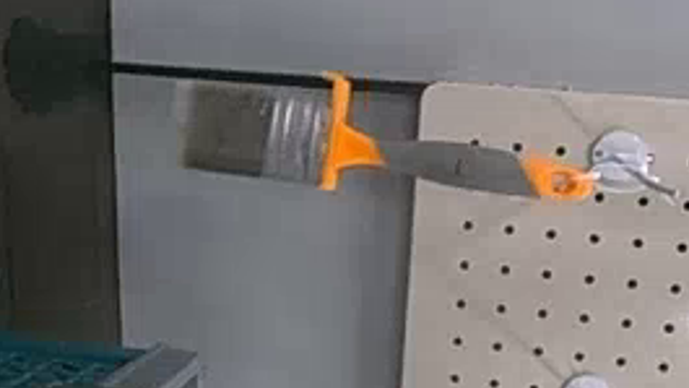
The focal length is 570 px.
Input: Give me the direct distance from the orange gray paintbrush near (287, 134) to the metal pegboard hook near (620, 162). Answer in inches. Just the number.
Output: 8.4
